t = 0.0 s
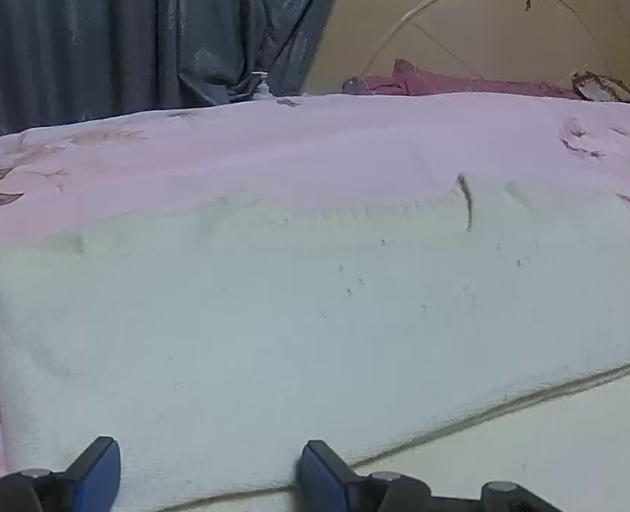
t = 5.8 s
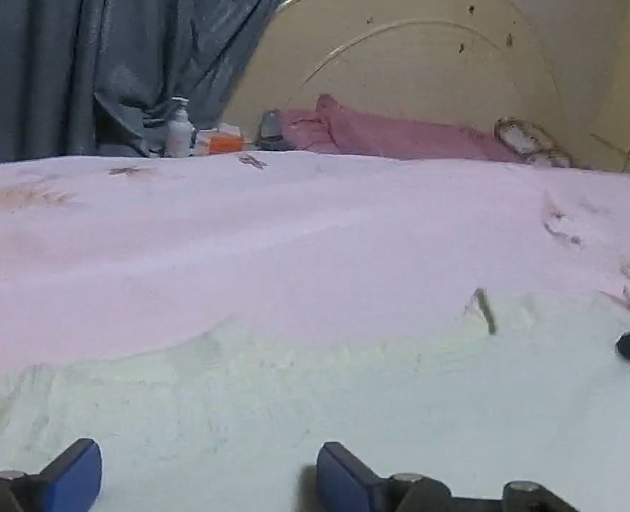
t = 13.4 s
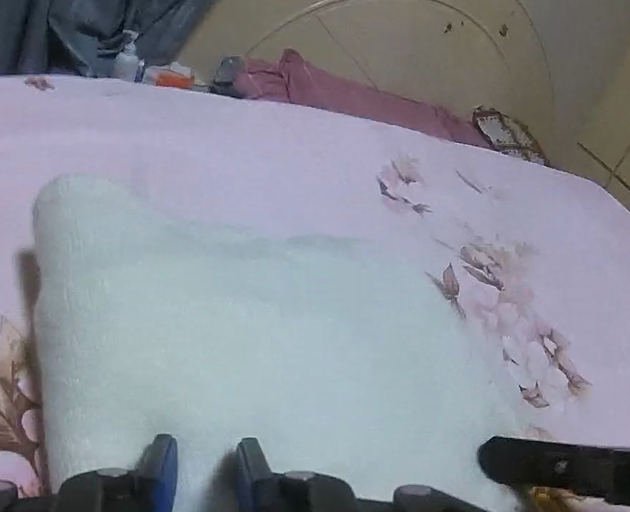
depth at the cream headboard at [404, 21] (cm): 168.6
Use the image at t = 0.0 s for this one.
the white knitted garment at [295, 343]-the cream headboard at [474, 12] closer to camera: white knitted garment
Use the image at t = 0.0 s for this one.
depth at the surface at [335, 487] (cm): 11.4
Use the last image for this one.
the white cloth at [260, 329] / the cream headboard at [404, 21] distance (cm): 173.8
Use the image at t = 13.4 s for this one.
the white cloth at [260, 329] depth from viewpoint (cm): 19.5
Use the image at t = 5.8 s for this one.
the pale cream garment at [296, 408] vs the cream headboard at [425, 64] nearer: pale cream garment
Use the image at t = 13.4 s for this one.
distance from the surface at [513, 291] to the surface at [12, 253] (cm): 34.7
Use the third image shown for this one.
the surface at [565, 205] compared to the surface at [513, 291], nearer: surface at [513, 291]
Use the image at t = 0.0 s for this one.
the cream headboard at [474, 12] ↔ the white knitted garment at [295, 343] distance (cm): 182.9
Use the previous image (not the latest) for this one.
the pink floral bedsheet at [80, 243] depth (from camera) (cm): 23.8
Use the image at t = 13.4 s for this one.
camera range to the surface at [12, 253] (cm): 21.2
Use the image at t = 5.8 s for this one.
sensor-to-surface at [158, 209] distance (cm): 28.7
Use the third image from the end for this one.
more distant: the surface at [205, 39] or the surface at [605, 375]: surface at [205, 39]
